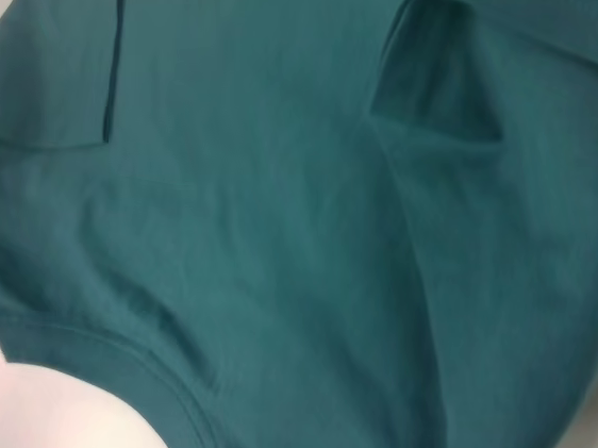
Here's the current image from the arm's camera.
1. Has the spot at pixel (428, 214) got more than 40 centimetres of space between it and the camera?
Nope.
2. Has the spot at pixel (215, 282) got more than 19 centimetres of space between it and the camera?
Yep.
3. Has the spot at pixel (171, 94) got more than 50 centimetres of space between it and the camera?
Nope.
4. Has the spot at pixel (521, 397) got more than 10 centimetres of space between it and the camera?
Yep.
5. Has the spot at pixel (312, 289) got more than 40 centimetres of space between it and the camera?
Nope.
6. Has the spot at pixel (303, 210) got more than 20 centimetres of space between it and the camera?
Yep.
